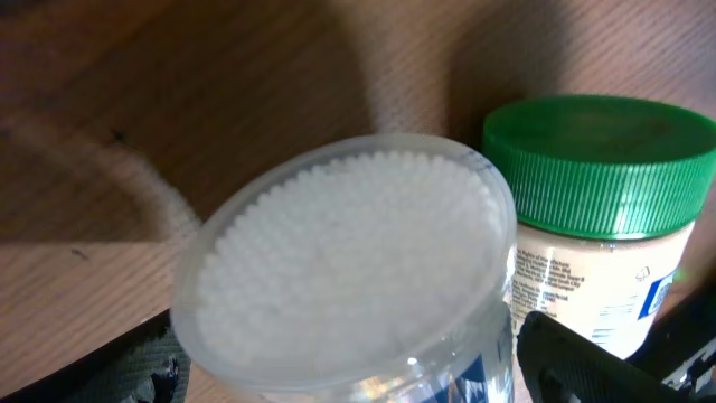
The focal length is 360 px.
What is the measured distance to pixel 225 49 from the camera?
98mm

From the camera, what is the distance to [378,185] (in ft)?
0.298

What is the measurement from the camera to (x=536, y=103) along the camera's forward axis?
13.9 centimetres

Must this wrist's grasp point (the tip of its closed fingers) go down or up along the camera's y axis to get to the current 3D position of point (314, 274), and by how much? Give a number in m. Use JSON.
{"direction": "up", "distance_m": 0.018}

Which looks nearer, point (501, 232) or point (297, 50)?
point (501, 232)

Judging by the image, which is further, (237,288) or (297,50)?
(297,50)

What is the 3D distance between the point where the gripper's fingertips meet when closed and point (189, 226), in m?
0.063

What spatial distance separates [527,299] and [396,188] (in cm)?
6.6

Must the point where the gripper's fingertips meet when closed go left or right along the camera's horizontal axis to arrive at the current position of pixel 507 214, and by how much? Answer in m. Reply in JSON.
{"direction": "right", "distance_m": 0.033}

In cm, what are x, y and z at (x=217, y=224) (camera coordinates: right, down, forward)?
(-3.8, 0.6, 9.5)

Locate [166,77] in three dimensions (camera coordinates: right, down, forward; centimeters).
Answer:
(-5.2, -3.3, 9.5)

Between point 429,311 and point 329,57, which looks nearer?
point 429,311

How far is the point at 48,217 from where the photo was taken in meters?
0.099

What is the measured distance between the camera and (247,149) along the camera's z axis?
112mm

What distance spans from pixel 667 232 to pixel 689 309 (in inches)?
12.01

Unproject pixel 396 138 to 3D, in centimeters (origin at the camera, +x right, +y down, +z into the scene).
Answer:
(1.3, -2.3, 12.9)

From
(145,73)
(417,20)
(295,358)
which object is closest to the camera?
(295,358)

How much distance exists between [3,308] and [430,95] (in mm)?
147

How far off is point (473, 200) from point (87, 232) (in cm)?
10.8

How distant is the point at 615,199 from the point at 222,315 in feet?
0.329

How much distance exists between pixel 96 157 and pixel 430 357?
98 millimetres

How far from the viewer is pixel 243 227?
0.092 metres

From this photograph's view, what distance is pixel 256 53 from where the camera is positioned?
0.332 ft

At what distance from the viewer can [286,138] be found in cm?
11.5

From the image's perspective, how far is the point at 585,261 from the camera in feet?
0.341

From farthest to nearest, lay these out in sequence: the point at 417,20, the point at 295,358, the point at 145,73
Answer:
the point at 417,20
the point at 145,73
the point at 295,358

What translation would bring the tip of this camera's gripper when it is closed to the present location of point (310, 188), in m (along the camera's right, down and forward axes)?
(-0.012, -0.037, 0.001)
